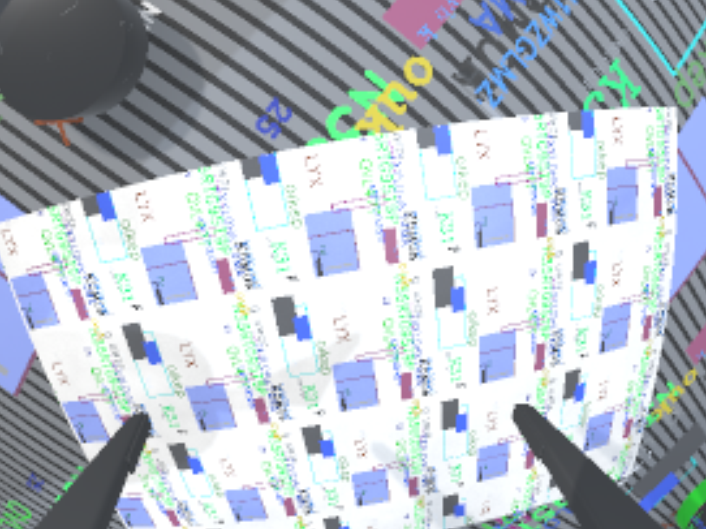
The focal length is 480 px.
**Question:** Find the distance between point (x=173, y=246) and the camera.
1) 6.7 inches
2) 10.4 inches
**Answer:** 1)

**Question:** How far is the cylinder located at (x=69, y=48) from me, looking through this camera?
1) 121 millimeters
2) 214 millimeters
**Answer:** 1)

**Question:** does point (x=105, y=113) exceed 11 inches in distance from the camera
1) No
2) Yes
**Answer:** 1)

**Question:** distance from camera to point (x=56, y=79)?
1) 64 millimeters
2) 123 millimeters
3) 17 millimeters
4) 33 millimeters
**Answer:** 2)

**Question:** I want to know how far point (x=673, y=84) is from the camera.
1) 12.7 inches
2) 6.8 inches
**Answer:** 2)

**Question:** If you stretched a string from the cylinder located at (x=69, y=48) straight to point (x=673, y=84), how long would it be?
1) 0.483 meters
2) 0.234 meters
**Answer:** 2)

